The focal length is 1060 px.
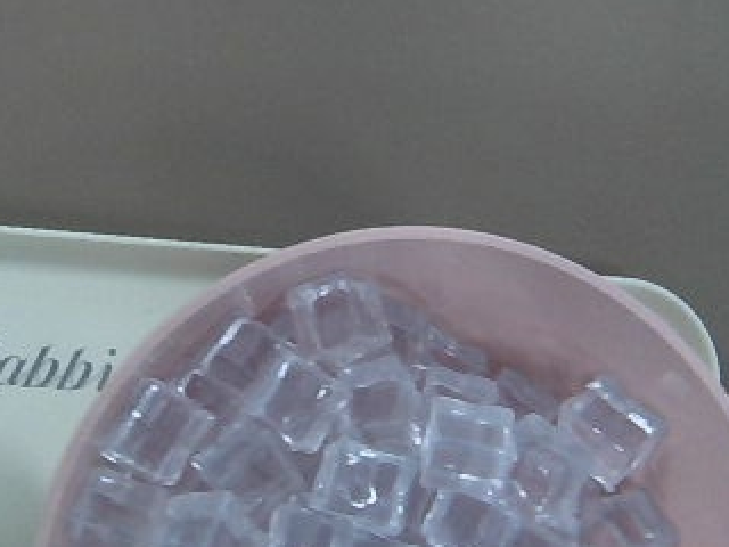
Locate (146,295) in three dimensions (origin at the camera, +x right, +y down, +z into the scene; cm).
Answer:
(-7.5, 0.8, 36.3)

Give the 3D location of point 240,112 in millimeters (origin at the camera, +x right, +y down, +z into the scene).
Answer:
(-44, -58, 377)

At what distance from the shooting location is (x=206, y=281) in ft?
1.207

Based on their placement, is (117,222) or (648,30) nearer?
(117,222)

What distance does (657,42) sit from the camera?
40.9cm

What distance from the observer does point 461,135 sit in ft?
1.283

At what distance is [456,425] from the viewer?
1.014 ft

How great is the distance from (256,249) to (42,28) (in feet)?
0.361

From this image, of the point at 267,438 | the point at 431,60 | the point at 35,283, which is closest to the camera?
the point at 267,438

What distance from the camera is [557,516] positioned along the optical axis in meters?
0.319

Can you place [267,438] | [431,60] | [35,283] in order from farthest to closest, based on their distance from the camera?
[431,60], [35,283], [267,438]

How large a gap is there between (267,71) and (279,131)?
22 millimetres

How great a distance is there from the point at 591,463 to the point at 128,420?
0.136 meters

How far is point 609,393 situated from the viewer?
1.060 feet

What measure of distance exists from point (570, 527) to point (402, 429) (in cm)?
5.9

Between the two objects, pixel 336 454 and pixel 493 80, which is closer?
pixel 336 454

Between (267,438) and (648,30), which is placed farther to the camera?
(648,30)

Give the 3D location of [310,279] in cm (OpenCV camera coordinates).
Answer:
(-1.5, 0.2, 30.1)

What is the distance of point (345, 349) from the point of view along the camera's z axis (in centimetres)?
30.9

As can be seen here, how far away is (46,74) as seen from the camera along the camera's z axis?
1.197ft

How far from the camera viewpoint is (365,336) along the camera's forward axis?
1.023 feet

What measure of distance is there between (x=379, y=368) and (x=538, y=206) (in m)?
0.113

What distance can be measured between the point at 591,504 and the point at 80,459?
6.07 inches
